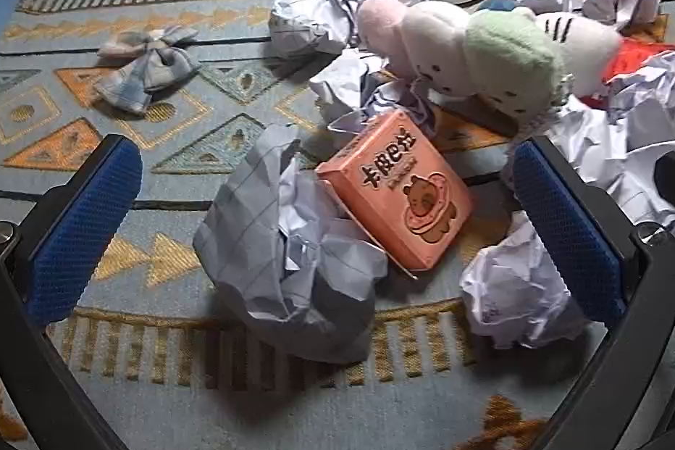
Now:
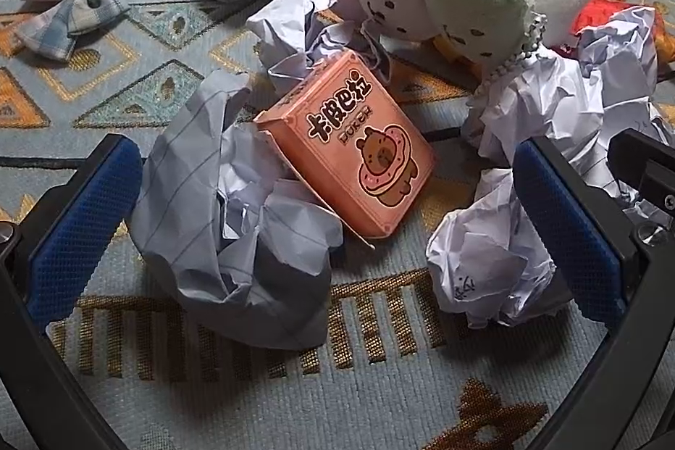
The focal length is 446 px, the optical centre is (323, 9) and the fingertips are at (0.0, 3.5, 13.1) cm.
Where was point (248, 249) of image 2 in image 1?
[306, 278]
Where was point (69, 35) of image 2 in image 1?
[145, 90]
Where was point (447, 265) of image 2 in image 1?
[478, 294]
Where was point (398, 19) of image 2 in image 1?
[444, 79]
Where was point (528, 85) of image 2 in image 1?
[558, 136]
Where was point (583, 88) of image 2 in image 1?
[609, 136]
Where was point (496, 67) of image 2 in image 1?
[530, 120]
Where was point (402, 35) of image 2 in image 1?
[447, 92]
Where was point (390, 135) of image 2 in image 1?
[433, 182]
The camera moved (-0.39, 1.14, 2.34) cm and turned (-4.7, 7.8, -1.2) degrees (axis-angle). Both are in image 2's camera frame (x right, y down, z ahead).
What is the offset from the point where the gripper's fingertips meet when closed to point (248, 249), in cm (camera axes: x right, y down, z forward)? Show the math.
In image 1: (306, 278)
Lens distortion: too large to triangulate
Estimated depth ≈ 9.3 cm
Right of the camera ≈ -1.8 cm
Down from the camera ≈ 5.6 cm
Offset = (right, down, depth) − fingertips = (-1.8, 5.6, 9.3) − (0.0, 3.5, 13.1) = (-1.8, 2.1, -3.8) cm
Would the fingertips close on that exact spot? maybe
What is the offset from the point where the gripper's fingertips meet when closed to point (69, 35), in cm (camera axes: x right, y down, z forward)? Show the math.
In image 1: (145, 90)
Lens distortion: too large to triangulate
Estimated depth ≈ 19.8 cm
Right of the camera ≈ -12.8 cm
Down from the camera ≈ 1.3 cm
Offset = (right, down, depth) − fingertips = (-12.8, 1.3, 19.8) − (0.0, 3.5, 13.1) = (-12.8, -2.2, 6.7) cm
Would the fingertips close on that exact spot? no
